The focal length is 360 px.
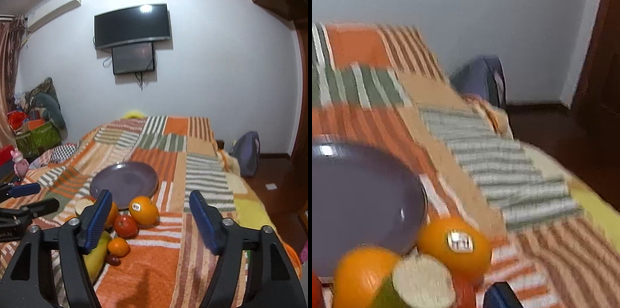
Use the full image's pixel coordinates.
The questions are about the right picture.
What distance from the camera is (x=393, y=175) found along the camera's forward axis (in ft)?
1.245

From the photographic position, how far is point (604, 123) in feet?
7.049

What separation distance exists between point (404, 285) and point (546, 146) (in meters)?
1.921

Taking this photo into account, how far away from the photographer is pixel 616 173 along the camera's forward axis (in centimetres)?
199.1

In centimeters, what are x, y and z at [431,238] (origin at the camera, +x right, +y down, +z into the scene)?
(-2.6, 6.5, 26.9)

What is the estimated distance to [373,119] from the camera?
50.9cm

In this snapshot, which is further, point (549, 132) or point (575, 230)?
point (549, 132)

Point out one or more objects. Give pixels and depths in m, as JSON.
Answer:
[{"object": "purple plate", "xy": [319, 198], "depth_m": 0.333}]

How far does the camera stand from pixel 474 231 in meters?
0.277

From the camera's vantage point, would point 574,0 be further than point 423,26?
Yes

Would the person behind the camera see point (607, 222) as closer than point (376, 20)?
Yes

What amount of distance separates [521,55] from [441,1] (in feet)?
2.123

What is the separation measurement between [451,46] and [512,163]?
4.361ft

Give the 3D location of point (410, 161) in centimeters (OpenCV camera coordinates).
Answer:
(-6.7, 0.9, 42.8)

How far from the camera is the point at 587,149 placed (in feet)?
6.967

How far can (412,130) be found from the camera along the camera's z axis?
508 mm

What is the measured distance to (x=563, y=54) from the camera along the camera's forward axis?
221.4cm

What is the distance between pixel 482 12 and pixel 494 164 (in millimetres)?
1427
